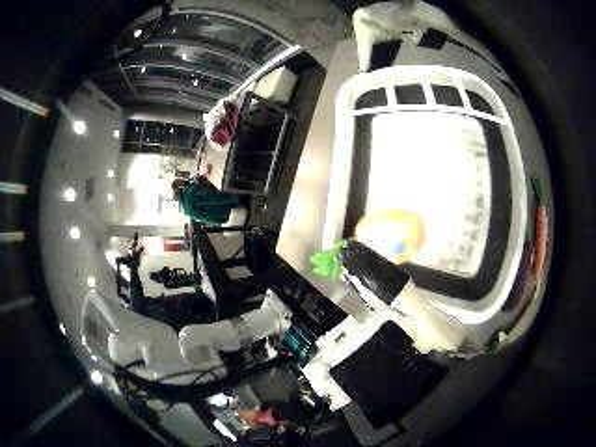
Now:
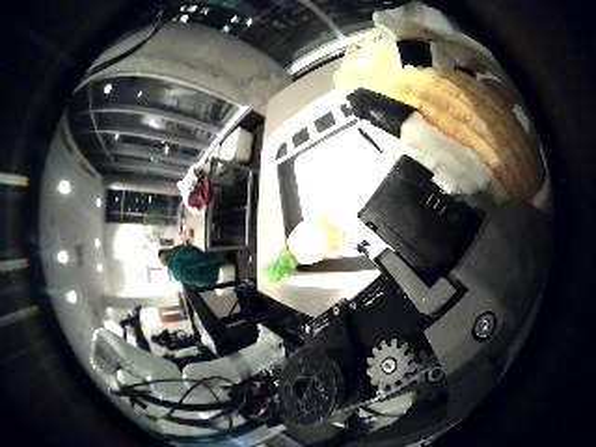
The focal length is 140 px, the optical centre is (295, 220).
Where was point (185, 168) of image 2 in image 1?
[213, 101]
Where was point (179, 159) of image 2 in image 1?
[208, 92]
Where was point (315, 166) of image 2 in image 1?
[401, 136]
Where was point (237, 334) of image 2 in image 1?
[240, 288]
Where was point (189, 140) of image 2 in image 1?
[222, 74]
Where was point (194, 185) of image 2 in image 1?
[221, 119]
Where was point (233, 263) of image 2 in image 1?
[246, 207]
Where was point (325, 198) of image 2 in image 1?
[403, 180]
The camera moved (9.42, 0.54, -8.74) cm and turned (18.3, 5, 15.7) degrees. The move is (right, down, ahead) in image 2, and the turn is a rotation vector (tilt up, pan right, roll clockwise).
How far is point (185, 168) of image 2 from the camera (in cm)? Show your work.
Same point in image 1: (213, 101)
Lens distortion: too large to triangulate
Depth ≈ 415.7 cm
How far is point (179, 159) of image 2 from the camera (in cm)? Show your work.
Same point in image 1: (208, 92)
Lens distortion: too large to triangulate
Depth ≈ 345.0 cm
